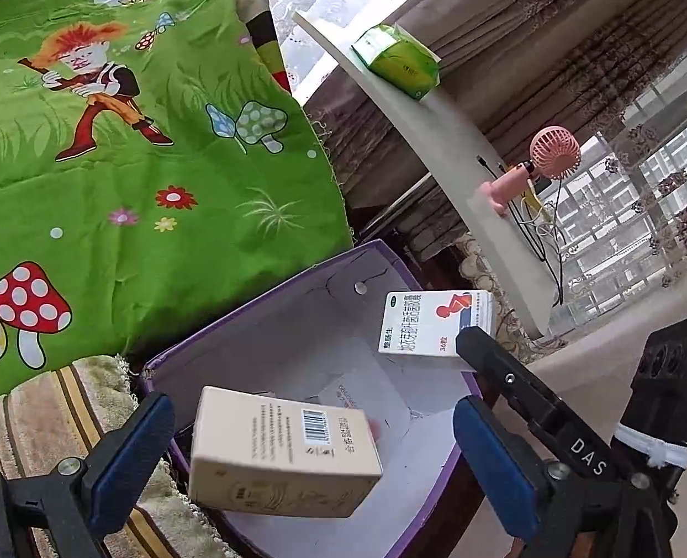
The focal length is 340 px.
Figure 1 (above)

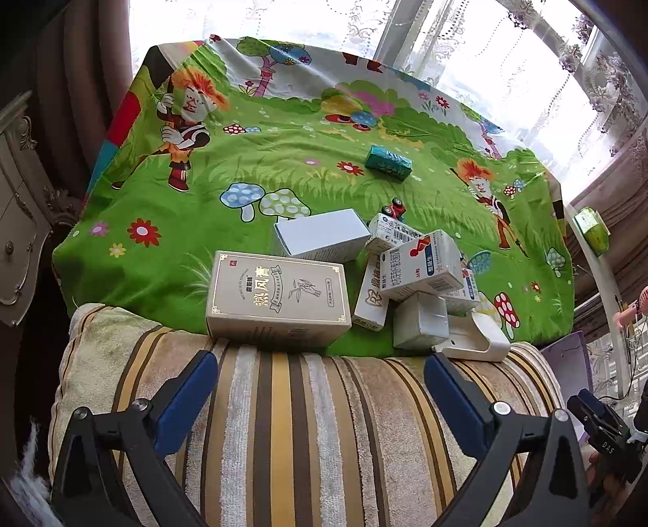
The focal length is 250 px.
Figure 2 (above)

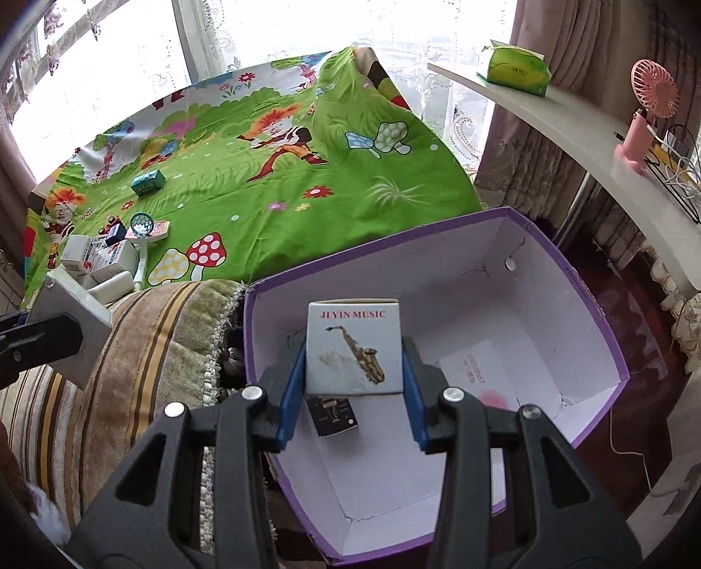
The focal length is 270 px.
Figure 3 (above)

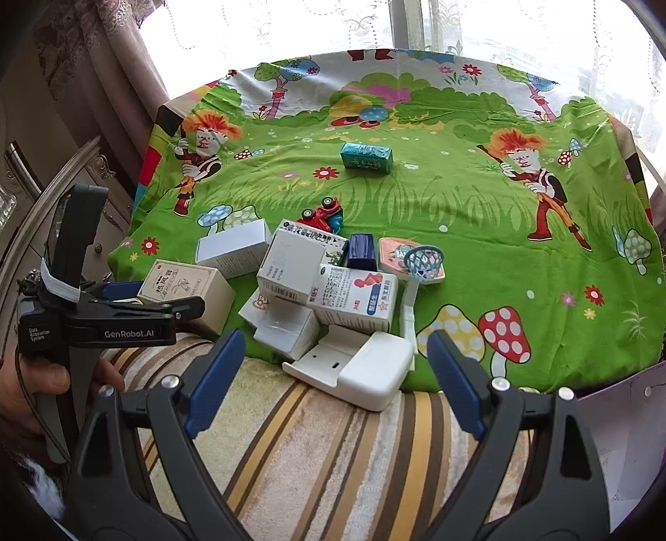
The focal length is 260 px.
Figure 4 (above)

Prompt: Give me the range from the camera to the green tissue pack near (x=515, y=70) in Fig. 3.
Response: 326 millimeters

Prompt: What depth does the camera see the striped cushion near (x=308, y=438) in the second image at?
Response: 106 millimeters

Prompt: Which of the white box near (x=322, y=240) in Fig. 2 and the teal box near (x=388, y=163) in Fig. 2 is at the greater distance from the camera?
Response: The teal box

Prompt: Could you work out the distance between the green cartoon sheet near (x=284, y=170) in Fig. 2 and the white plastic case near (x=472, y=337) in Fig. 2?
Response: 300 millimeters

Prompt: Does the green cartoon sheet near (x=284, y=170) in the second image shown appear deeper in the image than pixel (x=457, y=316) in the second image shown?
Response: Yes

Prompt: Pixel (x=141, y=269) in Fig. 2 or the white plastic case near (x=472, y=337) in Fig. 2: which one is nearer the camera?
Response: Pixel (x=141, y=269) in Fig. 2

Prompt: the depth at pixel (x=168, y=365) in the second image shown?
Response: 118 millimeters

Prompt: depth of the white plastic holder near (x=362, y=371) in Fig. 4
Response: 152 millimeters

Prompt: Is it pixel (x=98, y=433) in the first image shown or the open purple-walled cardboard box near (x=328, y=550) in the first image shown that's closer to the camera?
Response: Pixel (x=98, y=433) in the first image shown

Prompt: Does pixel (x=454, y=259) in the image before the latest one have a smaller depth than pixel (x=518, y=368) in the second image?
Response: No

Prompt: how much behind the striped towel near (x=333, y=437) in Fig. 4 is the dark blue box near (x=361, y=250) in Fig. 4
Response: 92 millimeters

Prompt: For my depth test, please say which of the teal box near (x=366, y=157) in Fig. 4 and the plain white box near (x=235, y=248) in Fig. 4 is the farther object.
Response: The teal box

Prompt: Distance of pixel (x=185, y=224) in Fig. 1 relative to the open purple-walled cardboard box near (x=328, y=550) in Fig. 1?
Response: 342 millimeters

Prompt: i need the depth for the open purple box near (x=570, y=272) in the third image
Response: 215 millimeters

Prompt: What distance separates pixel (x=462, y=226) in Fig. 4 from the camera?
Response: 270 millimeters

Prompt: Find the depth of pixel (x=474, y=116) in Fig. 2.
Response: 496 millimeters

